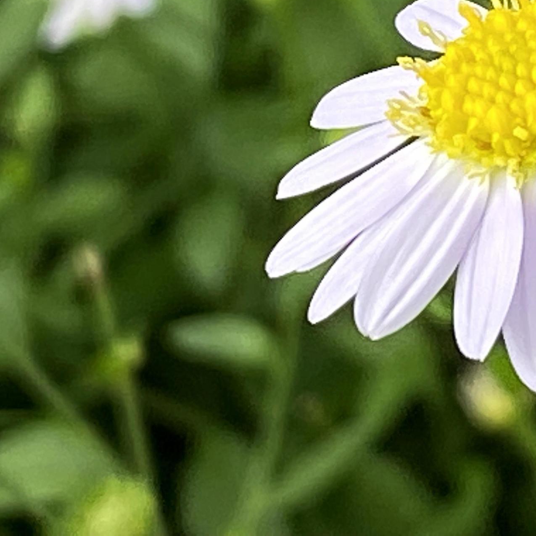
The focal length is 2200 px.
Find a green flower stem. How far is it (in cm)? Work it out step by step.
Location: (125, 371)
Opposite edges: (88, 248), (149, 488)
Size in the image = sqrt((149 - 88)^2 + (488 - 248)^2) = 248 px
Physical size: about 1.6 cm
Depth = focal length * physical size / size in the image = 2200 * 1.6 / 248 = 14.2 cm
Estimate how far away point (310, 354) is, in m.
0.184
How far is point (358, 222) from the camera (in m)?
0.097
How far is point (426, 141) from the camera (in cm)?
10.3
